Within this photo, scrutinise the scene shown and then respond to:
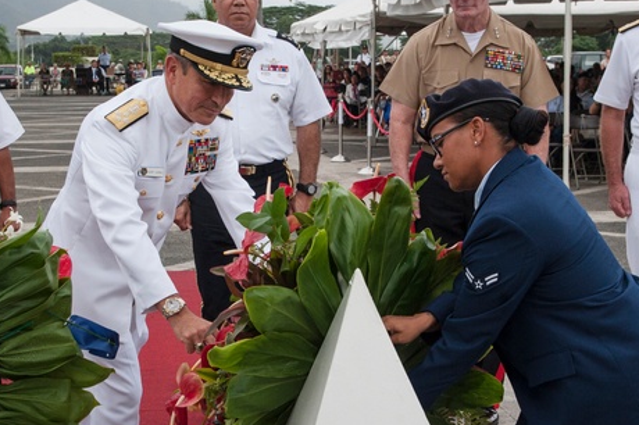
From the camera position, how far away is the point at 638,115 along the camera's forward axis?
5.58 metres

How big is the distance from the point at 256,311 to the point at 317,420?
0.37m

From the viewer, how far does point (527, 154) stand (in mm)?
2946

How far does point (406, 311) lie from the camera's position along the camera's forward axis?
294 cm

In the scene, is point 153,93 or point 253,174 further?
point 253,174

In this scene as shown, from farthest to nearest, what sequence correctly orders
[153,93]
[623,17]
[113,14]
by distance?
[113,14] → [623,17] → [153,93]

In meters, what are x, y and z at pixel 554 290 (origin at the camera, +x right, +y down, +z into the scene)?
(0.57, 0.19, 2.82)

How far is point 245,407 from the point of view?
264cm

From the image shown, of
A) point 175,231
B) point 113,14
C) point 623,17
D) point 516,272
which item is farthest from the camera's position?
point 113,14

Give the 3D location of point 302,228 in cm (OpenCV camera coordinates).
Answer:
(-5, 4, 299)

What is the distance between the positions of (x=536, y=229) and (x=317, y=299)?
55cm

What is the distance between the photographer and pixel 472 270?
2733mm

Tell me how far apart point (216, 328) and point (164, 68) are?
4.02 feet

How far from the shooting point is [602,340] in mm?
2837

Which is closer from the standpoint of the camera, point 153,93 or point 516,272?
point 516,272

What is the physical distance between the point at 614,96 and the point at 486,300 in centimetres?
320

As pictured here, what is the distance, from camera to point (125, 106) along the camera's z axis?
3648 millimetres

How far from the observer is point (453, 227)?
4.96 m

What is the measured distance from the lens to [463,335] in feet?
8.97

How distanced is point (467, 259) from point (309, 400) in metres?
0.55

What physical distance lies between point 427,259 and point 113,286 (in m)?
1.29

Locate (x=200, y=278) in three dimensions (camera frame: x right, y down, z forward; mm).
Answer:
(-567, 315, 5450)

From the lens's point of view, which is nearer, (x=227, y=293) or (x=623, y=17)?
(x=227, y=293)
